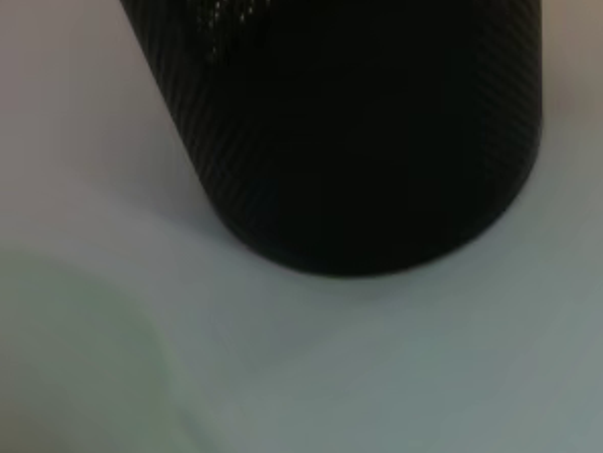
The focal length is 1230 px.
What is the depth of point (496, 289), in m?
0.264
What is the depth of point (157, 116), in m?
0.295
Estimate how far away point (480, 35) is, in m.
0.222
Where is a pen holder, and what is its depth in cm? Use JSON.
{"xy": [348, 66], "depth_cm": 21.2}
